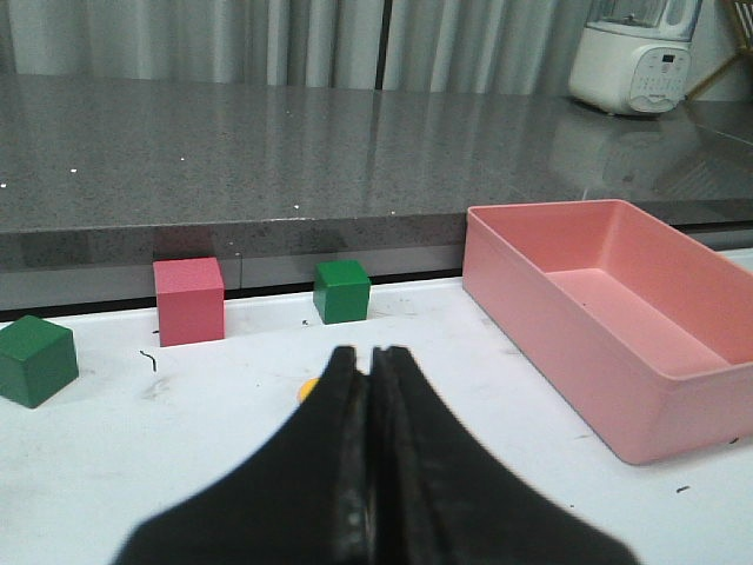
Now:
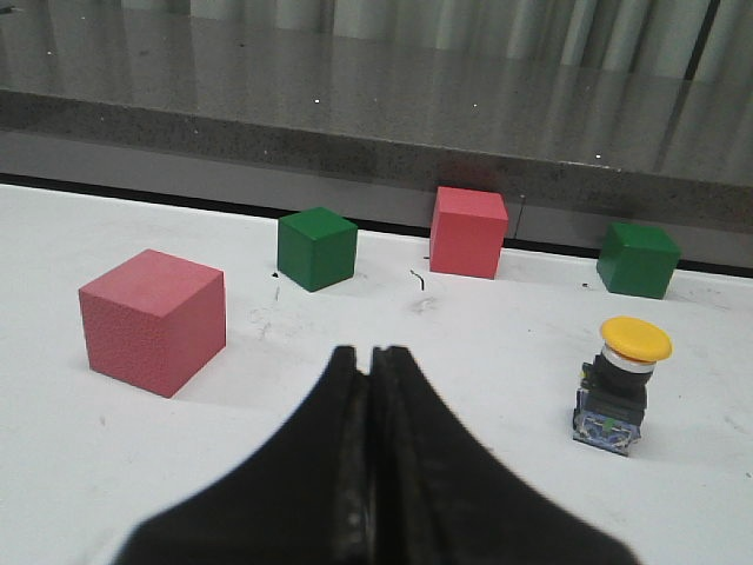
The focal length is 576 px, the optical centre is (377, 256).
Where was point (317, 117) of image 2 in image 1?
[6, 209]
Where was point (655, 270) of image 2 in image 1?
[355, 299]
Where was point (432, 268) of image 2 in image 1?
[162, 344]
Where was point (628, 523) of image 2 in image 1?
hidden
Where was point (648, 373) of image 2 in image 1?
hidden
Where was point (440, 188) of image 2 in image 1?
[156, 264]
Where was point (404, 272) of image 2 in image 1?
[133, 355]
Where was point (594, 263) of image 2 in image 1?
[311, 296]
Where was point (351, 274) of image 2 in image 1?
[76, 375]
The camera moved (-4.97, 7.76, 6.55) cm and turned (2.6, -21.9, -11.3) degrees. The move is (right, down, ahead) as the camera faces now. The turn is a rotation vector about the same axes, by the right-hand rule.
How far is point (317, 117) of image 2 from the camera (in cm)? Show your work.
Same point in image 1: (6, 209)
Lens distortion: small
Corrected for the turn = (6, 209) rotated by (-2.6, 21.9, 11.3) degrees = (277, 199)
Shift in y = 199 - 117 = 82 px
Pixels from centre = 199 - 256 = -57 px
Depth = (focal length * move down - pixels from centre * move ahead) / shift = (576 * 7.76 - (-57) * 6.55) / 82 = (4469.76 - (-373.35)) / 82 = 4843.11 / 82 = 59.1 cm
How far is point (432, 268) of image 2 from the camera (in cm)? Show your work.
Same point in image 1: (162, 344)
Lens distortion: small
Corrected for the turn = (162, 344) rotated by (-2.6, 21.9, 11.3) degrees = (375, 344)
Shift in y = 344 - 268 = 76 px
Pixels from centre = 344 - 256 = 88 px
Depth = (focal length * move down - pixels from centre * move ahead) / shift = (576 * 7.76 - 88 * 6.55) / 76 = (4469.76 - 576.4) / 76 = 3893.36 / 76 = 51.2 cm
